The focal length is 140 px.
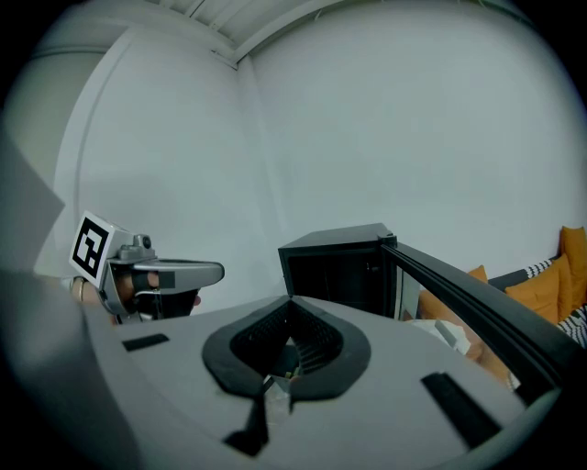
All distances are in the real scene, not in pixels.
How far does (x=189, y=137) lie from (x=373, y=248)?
3.052ft

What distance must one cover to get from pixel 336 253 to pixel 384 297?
182 mm

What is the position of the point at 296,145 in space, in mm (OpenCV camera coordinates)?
(19, -503, 740)

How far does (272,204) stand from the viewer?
0.846 m

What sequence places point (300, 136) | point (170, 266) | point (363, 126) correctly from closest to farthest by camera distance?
point (170, 266), point (363, 126), point (300, 136)

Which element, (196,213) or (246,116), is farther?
(246,116)

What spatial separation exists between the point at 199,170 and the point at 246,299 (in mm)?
746

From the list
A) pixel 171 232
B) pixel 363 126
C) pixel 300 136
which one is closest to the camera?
pixel 171 232

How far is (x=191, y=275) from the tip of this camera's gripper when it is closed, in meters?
0.109

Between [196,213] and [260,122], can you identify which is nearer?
[196,213]

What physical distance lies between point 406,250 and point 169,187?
819 mm

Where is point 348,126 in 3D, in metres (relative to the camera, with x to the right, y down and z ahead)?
(0.281, -0.539, 0.587)

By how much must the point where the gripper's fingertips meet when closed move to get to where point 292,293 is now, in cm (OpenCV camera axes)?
(0.2, 18.9, 40.3)

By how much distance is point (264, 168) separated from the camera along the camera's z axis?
2.741 ft

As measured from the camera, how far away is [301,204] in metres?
0.795

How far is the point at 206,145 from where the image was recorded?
0.613 meters

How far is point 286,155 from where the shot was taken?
78.3cm

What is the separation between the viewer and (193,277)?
0.429 ft

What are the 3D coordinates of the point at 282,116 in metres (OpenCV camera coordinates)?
(-0.074, -0.742, 0.744)

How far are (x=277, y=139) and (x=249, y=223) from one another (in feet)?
1.874

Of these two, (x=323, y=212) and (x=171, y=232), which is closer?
(x=171, y=232)

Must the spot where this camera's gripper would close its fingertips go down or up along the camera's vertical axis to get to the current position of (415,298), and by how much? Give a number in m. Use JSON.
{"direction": "down", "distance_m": 0.084}

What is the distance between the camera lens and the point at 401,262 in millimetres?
220

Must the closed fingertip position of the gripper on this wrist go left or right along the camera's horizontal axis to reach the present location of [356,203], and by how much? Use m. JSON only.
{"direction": "right", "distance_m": 0.323}

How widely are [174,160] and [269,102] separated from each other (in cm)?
75.1

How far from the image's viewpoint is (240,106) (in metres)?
0.819

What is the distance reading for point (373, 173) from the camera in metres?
0.583
